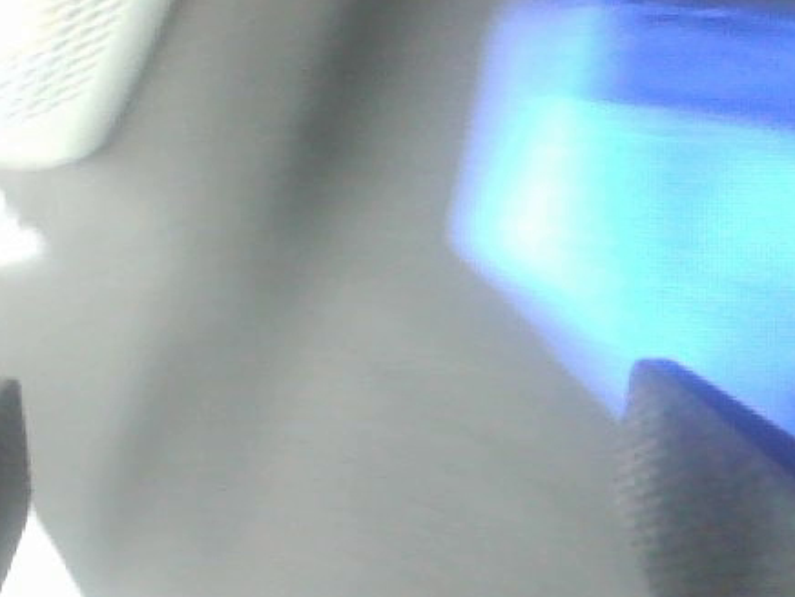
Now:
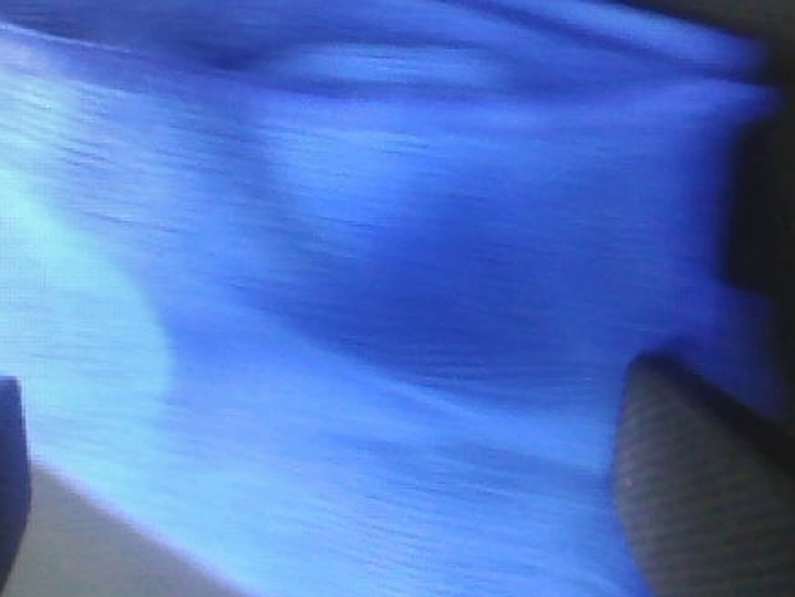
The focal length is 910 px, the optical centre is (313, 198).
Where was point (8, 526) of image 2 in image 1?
on the gripper
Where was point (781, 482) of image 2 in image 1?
on the gripper
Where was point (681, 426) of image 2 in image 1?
on the gripper
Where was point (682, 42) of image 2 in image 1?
out of view
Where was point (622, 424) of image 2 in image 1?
on the gripper
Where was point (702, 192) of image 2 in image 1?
out of view
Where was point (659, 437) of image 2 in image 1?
on the gripper
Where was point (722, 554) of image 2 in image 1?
on the gripper
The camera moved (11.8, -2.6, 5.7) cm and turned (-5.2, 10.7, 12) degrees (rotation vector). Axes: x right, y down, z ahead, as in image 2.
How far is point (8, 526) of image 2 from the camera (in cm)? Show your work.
Same point in image 1: it moves with the camera, so can't triangulate
Depth by eye ≈ 11.2 cm
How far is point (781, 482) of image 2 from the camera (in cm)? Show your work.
Same point in image 1: it moves with the camera, so can't triangulate
Depth by eye ≈ 8.5 cm
